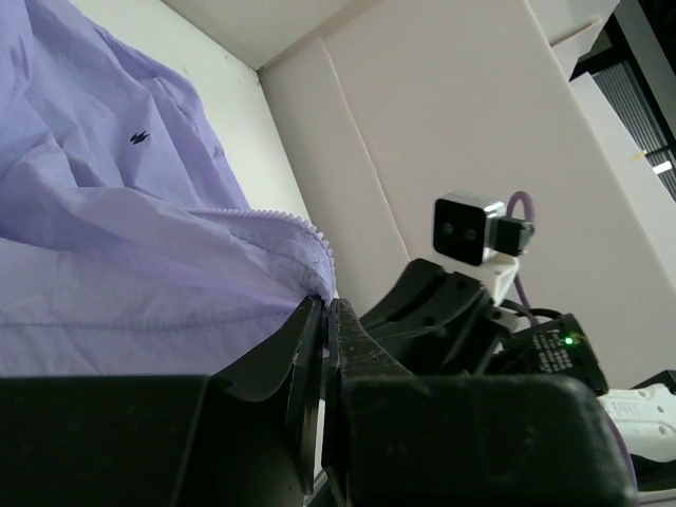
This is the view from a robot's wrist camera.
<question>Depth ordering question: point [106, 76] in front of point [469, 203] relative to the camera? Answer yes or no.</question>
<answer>No</answer>
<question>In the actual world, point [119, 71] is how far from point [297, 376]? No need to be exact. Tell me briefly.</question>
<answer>approx 391 mm</answer>
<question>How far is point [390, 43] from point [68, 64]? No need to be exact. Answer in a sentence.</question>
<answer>It comes to 626 mm.</answer>
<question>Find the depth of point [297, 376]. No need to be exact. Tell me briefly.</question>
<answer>Looks like 80 mm.</answer>
